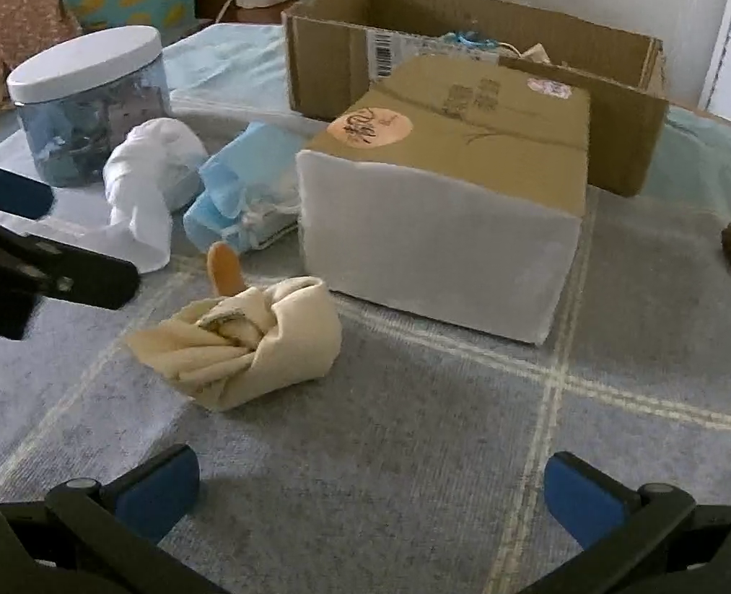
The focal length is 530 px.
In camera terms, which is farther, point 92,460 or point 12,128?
point 12,128

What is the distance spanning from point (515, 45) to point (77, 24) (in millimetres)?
730

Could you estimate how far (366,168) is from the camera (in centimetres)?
16.7

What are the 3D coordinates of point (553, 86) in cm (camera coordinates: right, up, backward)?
(8.7, 10.0, -22.8)

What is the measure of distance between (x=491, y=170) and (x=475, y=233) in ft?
0.068

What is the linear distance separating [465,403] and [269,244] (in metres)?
0.107

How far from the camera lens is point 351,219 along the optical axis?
18.1cm

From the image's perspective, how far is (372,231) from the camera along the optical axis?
0.181 metres

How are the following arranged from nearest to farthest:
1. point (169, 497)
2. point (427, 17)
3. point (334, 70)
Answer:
point (169, 497) → point (334, 70) → point (427, 17)

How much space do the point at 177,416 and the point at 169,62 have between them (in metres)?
0.392

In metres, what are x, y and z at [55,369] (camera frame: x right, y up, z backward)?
(-0.117, -0.026, -0.177)

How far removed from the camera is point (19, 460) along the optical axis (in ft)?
0.481

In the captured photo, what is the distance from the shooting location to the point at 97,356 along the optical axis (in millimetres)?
183

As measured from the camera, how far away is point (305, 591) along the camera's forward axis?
123 millimetres

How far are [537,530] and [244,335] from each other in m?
0.101

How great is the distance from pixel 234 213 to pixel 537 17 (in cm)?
27.6

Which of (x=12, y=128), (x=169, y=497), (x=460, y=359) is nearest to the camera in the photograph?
(x=169, y=497)

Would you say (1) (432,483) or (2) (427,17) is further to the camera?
(2) (427,17)

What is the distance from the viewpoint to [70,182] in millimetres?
282

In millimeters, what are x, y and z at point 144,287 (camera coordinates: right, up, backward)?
(-91, 5, -211)

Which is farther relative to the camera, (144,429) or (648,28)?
(648,28)

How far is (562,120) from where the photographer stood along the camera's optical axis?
19.8 cm

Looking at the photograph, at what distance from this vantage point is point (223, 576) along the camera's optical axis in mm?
125
